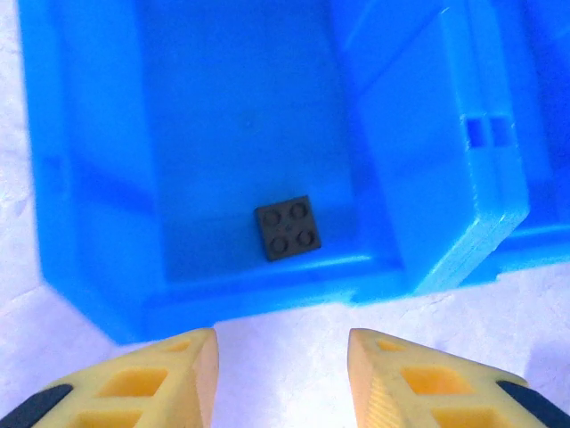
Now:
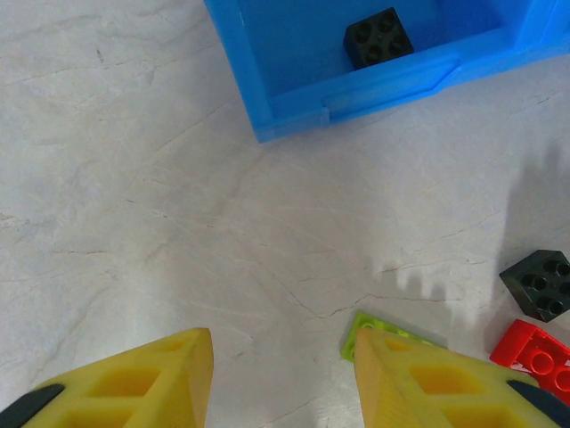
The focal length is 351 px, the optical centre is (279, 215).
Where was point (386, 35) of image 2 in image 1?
[296, 223]
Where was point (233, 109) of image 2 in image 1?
hidden
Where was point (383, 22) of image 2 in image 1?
[294, 211]
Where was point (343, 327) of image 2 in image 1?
out of view
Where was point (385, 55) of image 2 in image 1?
[291, 248]
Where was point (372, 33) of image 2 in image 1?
[281, 220]
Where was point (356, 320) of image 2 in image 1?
out of view
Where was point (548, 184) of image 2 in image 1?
hidden
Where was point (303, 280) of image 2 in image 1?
out of view
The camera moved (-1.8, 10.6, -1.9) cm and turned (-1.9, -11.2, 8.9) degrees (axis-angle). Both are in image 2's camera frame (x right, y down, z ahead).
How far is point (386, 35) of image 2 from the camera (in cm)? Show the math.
In image 1: (296, 223)
Lens distortion: small
With the camera's turn undone = (296, 223) rotated by (1.9, 11.2, -8.9) degrees = (366, 203)
Disparity in y = 203 - 35 = 168 px
Pixels from centre = 203 - 215 = -12 px
Depth = (focal length × move down - pixels from centre × move ahead) / disparity = (351 × 10.6 - (-12) × (-1.9)) / 168 = (3720.6 - 22.8) / 168 = 3697.8 / 168 = 22.0 cm
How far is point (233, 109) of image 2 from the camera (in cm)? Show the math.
In image 1: hidden, so can't triangulate
Depth by eye ≈ 24.2 cm
